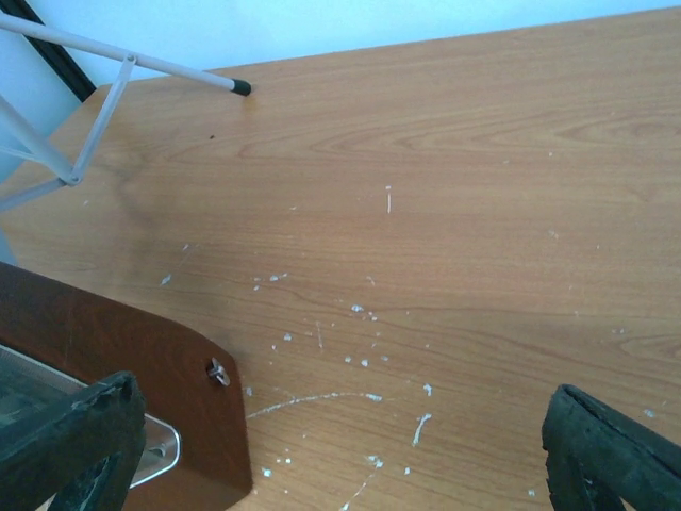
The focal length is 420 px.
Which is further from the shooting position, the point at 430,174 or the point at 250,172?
the point at 250,172

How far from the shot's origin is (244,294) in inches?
13.77

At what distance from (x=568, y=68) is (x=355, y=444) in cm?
39.8

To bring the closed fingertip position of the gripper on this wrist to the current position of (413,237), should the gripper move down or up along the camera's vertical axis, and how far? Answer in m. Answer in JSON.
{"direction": "up", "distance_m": 0.045}

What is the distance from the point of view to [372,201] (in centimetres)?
37.2

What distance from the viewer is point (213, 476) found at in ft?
0.731

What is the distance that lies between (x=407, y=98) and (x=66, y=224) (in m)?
0.429

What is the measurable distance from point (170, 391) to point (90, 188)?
1.369 feet

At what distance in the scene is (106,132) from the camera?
2.053ft

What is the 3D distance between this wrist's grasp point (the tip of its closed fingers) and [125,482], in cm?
5.2

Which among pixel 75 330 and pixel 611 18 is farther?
pixel 611 18

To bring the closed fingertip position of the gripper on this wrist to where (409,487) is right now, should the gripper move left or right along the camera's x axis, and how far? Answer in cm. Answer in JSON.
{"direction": "right", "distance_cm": 3.7}

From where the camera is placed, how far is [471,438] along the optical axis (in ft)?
0.771

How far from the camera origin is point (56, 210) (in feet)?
1.730

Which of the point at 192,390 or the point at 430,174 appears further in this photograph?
the point at 430,174

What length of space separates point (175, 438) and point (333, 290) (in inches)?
6.16

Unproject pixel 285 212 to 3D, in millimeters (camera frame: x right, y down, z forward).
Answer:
(-52, -39, 398)

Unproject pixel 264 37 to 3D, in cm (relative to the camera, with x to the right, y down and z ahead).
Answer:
(-10.9, -30.9, 59.4)

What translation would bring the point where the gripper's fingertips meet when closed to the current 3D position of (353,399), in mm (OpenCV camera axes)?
(7, 62, 173)

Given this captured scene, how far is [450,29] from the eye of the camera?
0.509m

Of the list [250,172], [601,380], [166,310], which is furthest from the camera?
[250,172]

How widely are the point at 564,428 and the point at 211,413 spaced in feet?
0.688

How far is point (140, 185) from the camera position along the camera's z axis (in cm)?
50.3

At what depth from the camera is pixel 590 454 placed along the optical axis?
78 mm

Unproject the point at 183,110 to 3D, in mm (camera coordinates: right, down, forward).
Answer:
(-225, -206, 595)

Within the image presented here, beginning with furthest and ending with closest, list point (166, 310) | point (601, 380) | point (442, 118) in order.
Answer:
point (442, 118) → point (166, 310) → point (601, 380)

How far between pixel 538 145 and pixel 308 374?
0.270 m
